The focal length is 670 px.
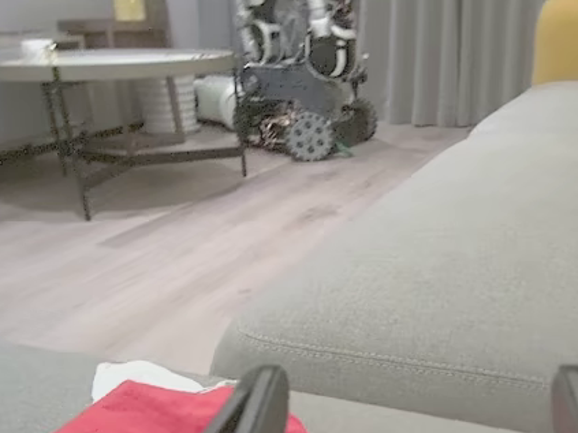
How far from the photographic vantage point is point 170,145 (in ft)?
10.854

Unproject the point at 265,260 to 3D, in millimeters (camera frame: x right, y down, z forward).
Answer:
(-58, 117, 1806)

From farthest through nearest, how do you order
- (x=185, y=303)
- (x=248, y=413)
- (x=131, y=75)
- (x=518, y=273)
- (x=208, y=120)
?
(x=208, y=120) → (x=131, y=75) → (x=185, y=303) → (x=518, y=273) → (x=248, y=413)

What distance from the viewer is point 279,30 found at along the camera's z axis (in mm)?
3707

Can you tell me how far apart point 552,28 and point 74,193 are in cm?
186.1

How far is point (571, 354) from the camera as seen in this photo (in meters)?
0.532

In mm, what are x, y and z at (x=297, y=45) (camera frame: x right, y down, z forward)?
(52, -748, 3220)

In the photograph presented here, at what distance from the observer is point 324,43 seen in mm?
2958

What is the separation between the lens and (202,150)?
8.750 ft

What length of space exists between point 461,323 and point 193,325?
0.930 metres

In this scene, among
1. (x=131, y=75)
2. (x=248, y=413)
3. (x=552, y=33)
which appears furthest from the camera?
(x=552, y=33)

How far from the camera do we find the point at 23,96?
270.5 cm

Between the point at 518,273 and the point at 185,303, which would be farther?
the point at 185,303

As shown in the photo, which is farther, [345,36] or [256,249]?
[345,36]

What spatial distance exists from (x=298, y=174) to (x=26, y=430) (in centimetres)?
231.4

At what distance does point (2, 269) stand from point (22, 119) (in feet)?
3.309

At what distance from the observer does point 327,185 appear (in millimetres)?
2537

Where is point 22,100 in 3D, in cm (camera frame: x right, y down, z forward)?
(-93.0, -39.5, 270.6)

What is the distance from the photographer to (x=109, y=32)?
3.023 metres

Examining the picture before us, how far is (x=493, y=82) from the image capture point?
348.2cm

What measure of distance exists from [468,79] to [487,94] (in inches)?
4.94

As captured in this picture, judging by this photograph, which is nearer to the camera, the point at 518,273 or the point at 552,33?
the point at 518,273

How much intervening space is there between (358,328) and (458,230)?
242 mm
